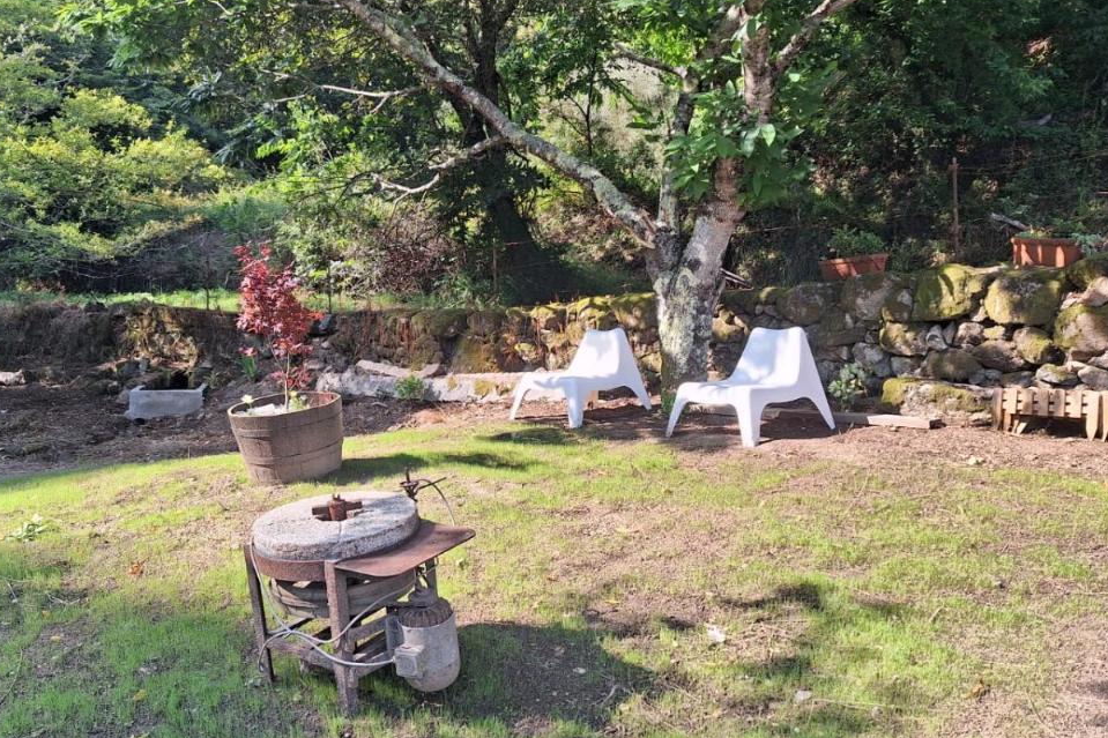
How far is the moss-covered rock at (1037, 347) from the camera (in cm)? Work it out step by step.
Edges: (1015, 350), (1057, 350)
True span ≈ 31.4 cm
Span in the image = 1057 - 1015 = 42 px
Focal length ≈ 830 px
Depth = focal length · true span / span in the image = 830 · 31.4 / 42 = 620.5 cm
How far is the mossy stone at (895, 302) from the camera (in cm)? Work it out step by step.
Edges: (902, 276), (895, 322)
True span ≈ 38.0 cm
Span in the image = √((902 - 895)² + (322 - 276)²) = 47 px
Depth = focal length · true span / span in the image = 830 · 38.0 / 47 = 671.1 cm
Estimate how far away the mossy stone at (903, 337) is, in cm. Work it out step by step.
Edges: (878, 339), (926, 339)
True span ≈ 39.3 cm
Span in the image = 926 - 878 = 48 px
Depth = focal length · true span / span in the image = 830 · 39.3 / 48 = 679.6 cm
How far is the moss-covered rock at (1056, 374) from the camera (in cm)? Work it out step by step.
Edges: (1035, 374), (1077, 378)
True span ≈ 30.9 cm
Span in the image = √((1077 - 1035)² + (378 - 374)²) = 42 px
Depth = focal length · true span / span in the image = 830 · 30.9 / 42 = 610.6 cm
